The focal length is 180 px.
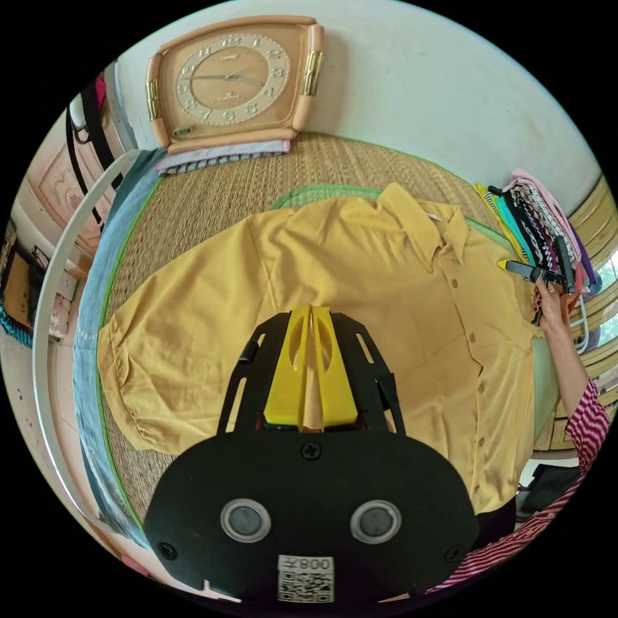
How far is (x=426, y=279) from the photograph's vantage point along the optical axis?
251mm

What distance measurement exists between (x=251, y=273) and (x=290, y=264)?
0.048 m

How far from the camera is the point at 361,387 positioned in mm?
72

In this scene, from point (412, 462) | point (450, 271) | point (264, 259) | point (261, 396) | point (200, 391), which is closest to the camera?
point (412, 462)

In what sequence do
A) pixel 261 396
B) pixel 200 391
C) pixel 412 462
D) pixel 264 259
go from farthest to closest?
pixel 264 259 → pixel 200 391 → pixel 261 396 → pixel 412 462

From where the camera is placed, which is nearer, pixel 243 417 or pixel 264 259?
pixel 243 417

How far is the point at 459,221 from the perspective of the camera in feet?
0.939

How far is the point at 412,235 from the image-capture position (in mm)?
256

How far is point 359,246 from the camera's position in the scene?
0.809ft

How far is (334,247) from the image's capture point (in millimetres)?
238

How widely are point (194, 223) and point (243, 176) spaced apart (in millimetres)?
135

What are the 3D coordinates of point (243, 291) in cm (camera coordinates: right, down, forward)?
(-8.1, -2.8, 20.1)

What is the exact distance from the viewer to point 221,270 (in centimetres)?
20.6

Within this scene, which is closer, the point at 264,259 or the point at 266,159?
the point at 264,259

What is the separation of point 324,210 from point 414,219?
0.488 ft

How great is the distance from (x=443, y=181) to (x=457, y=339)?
1.686 ft

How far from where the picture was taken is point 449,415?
19.7cm

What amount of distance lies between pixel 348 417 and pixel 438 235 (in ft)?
1.047

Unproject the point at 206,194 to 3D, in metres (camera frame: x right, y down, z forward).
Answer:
(-0.192, -0.217, 0.250)

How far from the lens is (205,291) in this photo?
199 mm

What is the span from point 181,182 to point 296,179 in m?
0.243

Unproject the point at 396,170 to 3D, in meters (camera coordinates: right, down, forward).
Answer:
(0.210, -0.363, 0.340)
